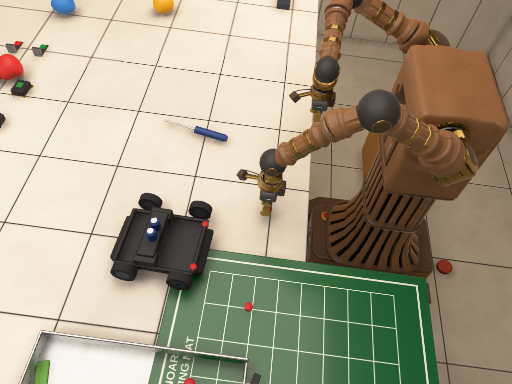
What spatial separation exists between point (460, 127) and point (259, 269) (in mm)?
657

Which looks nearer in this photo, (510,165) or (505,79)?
(510,165)

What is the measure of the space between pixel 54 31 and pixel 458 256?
2.084 meters

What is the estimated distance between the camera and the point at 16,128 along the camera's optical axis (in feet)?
4.714

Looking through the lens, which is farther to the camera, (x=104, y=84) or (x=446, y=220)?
(x=446, y=220)

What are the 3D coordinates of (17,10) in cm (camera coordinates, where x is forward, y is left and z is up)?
(180.7, 99.5, 75.7)

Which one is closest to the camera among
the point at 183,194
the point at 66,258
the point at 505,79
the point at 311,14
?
the point at 66,258

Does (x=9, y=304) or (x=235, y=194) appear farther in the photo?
(x=235, y=194)

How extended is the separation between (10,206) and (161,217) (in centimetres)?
46.8

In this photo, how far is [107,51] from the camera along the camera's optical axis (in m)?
1.696

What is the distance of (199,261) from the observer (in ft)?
3.805

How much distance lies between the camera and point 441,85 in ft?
3.916

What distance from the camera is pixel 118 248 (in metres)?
1.152

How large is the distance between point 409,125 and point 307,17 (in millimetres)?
1157

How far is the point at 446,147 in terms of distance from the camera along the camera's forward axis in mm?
1035

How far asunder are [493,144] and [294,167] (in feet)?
1.894

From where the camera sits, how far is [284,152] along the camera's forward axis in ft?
3.478

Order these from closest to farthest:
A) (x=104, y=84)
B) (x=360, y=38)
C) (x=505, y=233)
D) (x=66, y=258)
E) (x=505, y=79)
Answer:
(x=66, y=258) → (x=104, y=84) → (x=505, y=233) → (x=505, y=79) → (x=360, y=38)

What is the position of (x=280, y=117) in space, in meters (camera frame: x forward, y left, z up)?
(1.554, -0.088, 0.267)

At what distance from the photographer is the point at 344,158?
244.4 cm

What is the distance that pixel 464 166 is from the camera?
107.3cm

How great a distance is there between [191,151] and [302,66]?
0.617m

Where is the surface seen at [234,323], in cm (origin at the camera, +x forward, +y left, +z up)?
(110.4, 5.5, -33.5)
